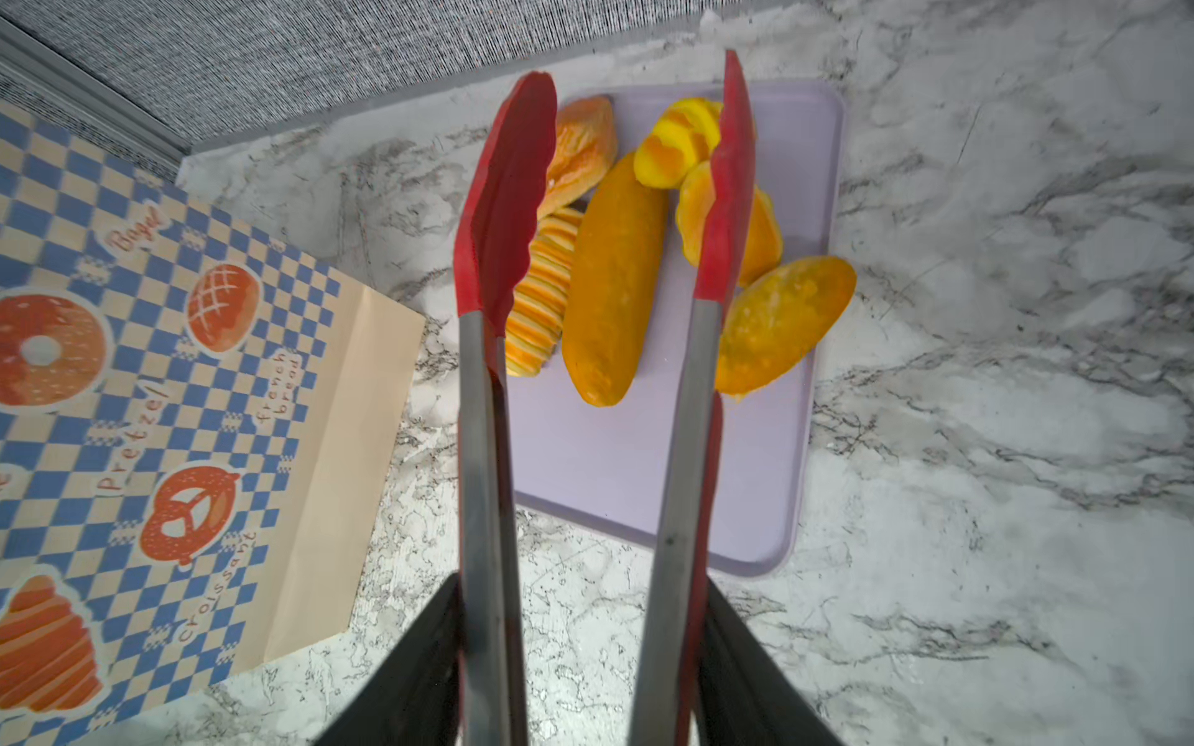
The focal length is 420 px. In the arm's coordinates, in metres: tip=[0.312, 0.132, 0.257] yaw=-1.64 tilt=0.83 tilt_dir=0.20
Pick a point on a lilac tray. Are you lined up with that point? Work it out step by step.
Lilac tray: pixel (591, 457)
Going straight down, the gripper lands at: (673, 540)
Error right in the image: about -0.063 m
Error up in the image: about 0.059 m
Image right, in the arm's axes = (cos(yaw), sin(yaw)) = (cos(-1.64), sin(-1.64)) = (-0.069, -0.998)
Image up, in the arm's axes = (-sin(yaw), cos(yaw)) = (0.998, -0.069)
Move = error right * image right + error up * image up = -0.063 * (-0.069, -0.998) + 0.059 * (0.998, -0.069) = (0.063, 0.059) m
Goal = tip + move = (0.312, 0.132) + (0.063, 0.059) = (0.375, 0.191) m
Distance to move = sqrt(0.063^2 + 0.059^2) = 0.086 m
Lined up (within 0.02 m)? 0.086 >= 0.02, so no
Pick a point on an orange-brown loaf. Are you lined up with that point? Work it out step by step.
Orange-brown loaf: pixel (221, 304)
Going straight down, the gripper lands at: (673, 540)
Error right in the image: about -0.246 m
Error up in the image: about 0.127 m
Image right, in the arm's axes = (cos(yaw), sin(yaw)) = (cos(-1.64), sin(-1.64)) = (-0.069, -0.998)
Image up, in the arm's axes = (-sin(yaw), cos(yaw)) = (0.998, -0.069)
Move = error right * image right + error up * image up = -0.246 * (-0.069, -0.998) + 0.127 * (0.998, -0.069) = (0.144, 0.237) m
Goal = tip + move = (0.312, 0.132) + (0.144, 0.237) = (0.456, 0.369) m
Distance to move = sqrt(0.144^2 + 0.237^2) = 0.277 m
Lined up (within 0.02 m)? 0.277 >= 0.02, so no
